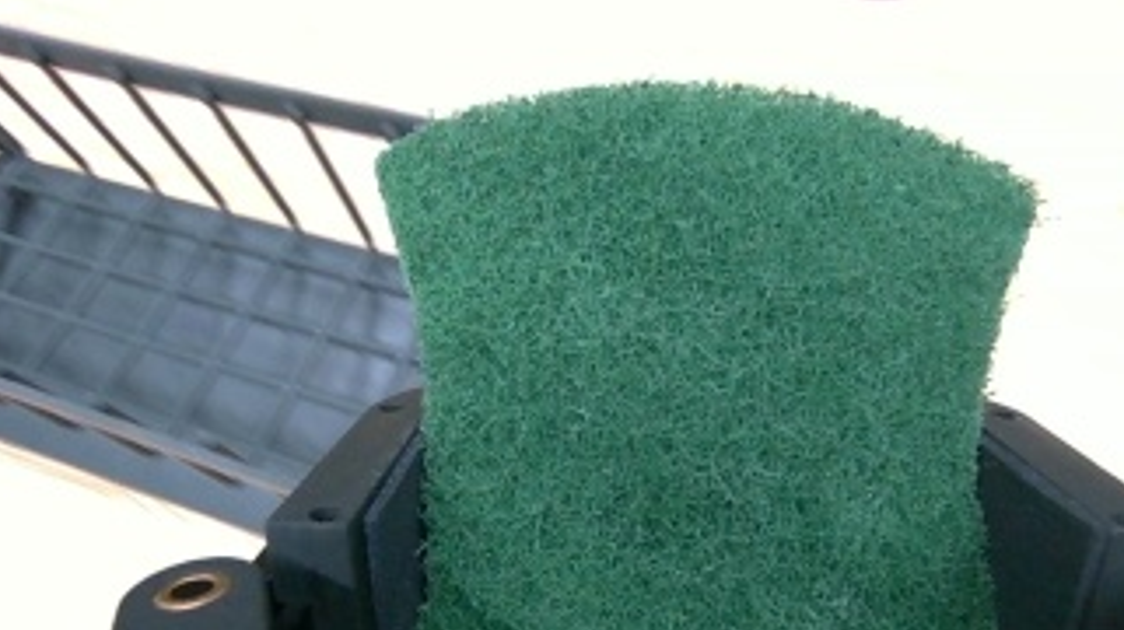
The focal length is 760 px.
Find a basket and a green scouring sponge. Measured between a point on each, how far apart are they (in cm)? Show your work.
Basket: pixel (148, 320), depth ≈ 24.9 cm
Green scouring sponge: pixel (712, 260), depth ≈ 6.9 cm
Gap across the image ≈ 16.6 cm
Depth gap = 24.9 - 6.9 = 18.0 cm
Straight-line distance = √(gap across the image² + depth gap²) = √(16.6² + 18.0²) = 24.5 cm
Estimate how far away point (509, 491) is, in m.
0.073
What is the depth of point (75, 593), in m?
0.243
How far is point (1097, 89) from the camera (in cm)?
29.8
